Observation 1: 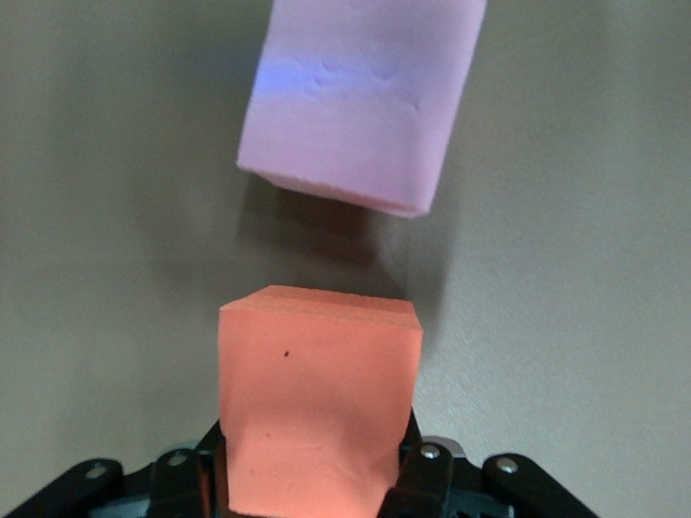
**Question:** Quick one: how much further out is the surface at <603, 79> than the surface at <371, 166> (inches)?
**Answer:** I'd say 2 inches.

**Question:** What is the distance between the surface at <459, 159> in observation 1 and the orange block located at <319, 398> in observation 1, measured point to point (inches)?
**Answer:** Roughly 5 inches in a straight line.

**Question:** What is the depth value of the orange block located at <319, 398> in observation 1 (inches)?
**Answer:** That's 5 inches.

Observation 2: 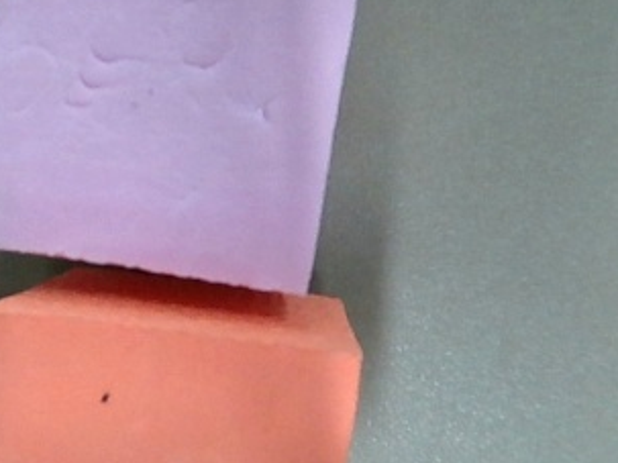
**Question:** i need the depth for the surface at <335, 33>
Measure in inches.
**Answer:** It's 5 inches away.

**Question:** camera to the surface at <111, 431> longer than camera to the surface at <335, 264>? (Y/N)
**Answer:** N

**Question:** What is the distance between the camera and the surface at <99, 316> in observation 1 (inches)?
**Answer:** Depth: 7 inches.

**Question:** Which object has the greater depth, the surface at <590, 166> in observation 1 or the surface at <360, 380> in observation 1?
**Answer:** The surface at <590, 166> in observation 1 is the farther one.

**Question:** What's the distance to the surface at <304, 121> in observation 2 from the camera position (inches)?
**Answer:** Around 5 inches.

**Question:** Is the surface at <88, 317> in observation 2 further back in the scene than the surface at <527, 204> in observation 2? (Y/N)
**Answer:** N

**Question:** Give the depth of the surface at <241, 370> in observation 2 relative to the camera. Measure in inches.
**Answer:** It's about 5 inches away.

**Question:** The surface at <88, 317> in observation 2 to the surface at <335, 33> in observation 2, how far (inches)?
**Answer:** roughly 2 inches

